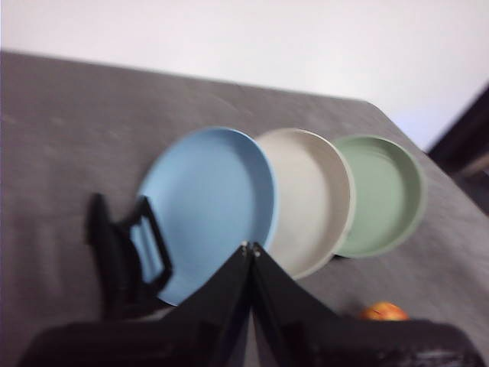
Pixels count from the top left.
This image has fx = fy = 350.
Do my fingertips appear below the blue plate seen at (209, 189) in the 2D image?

yes

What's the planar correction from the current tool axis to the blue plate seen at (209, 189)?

0.05 m to the left, then 0.07 m down

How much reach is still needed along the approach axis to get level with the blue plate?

0.26 m

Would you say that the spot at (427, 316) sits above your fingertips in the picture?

no

